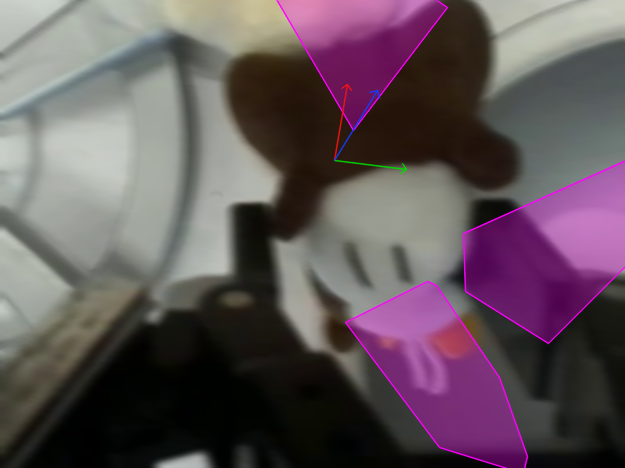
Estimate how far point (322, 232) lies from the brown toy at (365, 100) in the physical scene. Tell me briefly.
roughly 2.5 cm
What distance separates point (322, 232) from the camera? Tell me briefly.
Estimated at 15.6 cm.
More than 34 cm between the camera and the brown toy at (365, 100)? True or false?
false
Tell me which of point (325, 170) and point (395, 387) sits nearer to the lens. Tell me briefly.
Going with point (325, 170).
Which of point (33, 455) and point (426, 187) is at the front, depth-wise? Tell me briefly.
Looks like point (33, 455).
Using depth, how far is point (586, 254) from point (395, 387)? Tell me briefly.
Straight line: 5.9 cm.
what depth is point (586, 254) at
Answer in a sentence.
That's 22.1 cm.
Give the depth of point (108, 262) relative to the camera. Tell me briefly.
Estimated at 20.4 cm.
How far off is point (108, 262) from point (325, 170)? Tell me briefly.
Around 7.5 cm.
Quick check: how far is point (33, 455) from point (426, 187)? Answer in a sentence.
The distance is about 8.5 cm.
